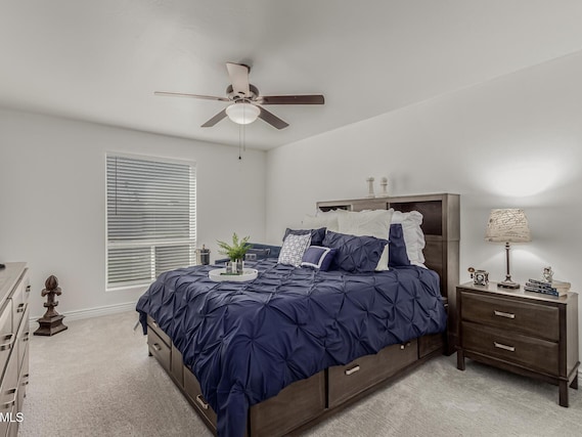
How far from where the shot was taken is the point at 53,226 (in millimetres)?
3595

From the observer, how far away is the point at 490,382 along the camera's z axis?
2452 millimetres

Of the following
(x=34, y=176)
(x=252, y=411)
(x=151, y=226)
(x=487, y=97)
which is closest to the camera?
(x=252, y=411)

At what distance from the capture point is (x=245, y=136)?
4.62 metres

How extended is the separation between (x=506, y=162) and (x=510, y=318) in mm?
1364

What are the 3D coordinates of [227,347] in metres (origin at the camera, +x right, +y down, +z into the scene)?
(-0.32, 0.65, 1.51)

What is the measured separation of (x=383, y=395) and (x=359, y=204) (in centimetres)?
213

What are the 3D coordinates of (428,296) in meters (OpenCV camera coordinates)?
(1.17, 0.67, 2.67)

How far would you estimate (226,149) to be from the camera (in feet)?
16.8

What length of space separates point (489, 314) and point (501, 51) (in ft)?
6.68

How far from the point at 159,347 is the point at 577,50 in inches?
159

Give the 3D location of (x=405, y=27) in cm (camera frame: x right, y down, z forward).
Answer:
(75, -126, 204)

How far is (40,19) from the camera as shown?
1858 millimetres

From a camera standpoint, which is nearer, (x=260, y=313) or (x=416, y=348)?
(x=260, y=313)

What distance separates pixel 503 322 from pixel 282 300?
71.7 inches

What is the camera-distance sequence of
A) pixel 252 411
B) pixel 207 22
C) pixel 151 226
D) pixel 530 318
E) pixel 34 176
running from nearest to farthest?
pixel 252 411
pixel 207 22
pixel 530 318
pixel 34 176
pixel 151 226

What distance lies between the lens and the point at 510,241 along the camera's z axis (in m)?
2.46

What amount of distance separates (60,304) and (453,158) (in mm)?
4822

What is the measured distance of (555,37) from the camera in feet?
7.29

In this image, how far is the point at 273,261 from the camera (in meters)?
3.41

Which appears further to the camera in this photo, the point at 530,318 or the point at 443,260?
the point at 443,260

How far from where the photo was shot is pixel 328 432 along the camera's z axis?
1830 millimetres

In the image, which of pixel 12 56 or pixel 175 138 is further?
pixel 175 138
